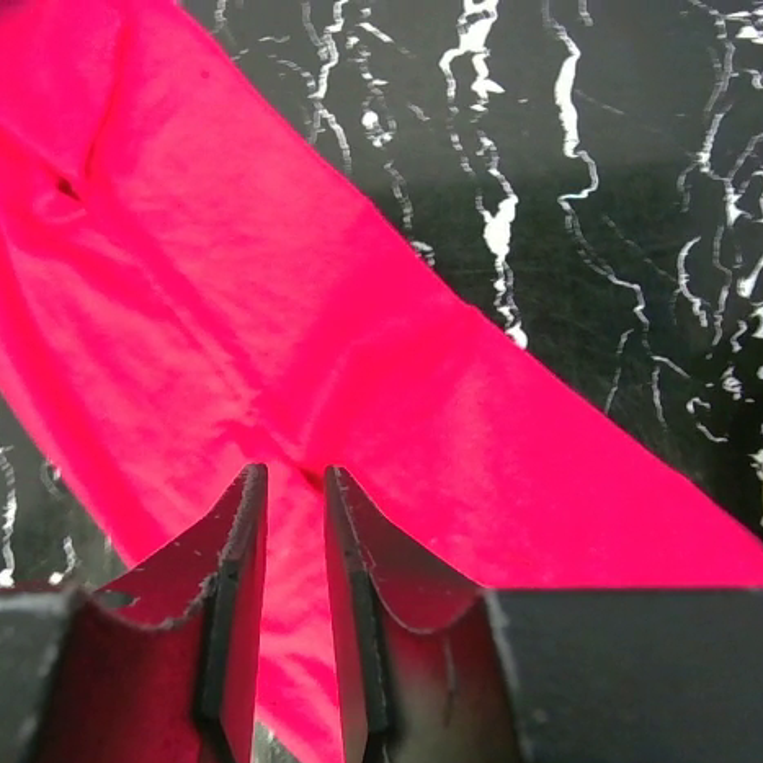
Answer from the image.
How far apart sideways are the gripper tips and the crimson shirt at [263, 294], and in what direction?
1.6cm to the left.

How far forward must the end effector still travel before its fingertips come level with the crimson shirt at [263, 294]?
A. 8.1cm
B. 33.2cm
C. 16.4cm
C. 16.4cm

